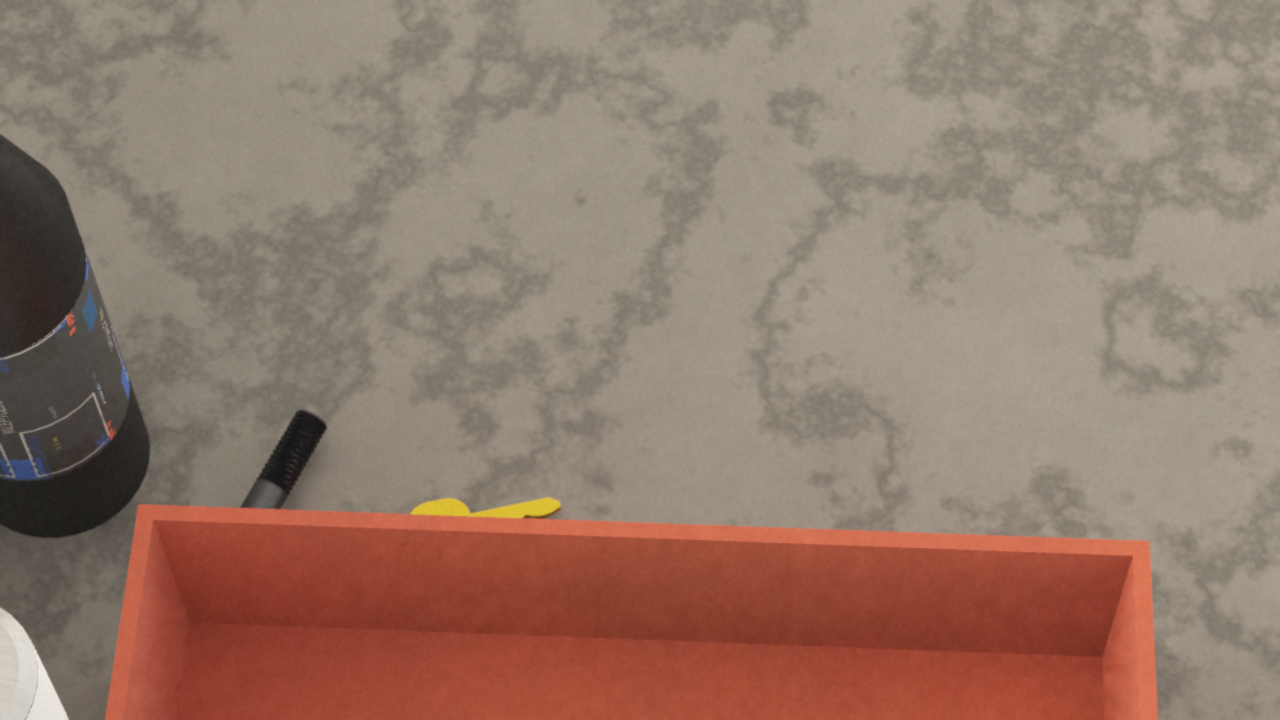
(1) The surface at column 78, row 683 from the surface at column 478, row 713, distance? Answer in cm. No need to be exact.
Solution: 13 cm
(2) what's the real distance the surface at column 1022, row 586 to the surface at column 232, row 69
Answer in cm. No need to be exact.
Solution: 35 cm
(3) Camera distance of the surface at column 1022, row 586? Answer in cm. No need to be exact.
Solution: 86 cm
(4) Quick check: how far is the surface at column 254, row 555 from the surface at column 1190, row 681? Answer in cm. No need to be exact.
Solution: 30 cm
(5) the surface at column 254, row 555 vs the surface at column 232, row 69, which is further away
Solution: The surface at column 232, row 69
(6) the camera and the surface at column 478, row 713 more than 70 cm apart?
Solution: Yes
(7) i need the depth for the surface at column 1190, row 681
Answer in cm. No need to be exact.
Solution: 89 cm
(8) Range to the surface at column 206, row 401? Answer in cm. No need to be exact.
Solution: 95 cm
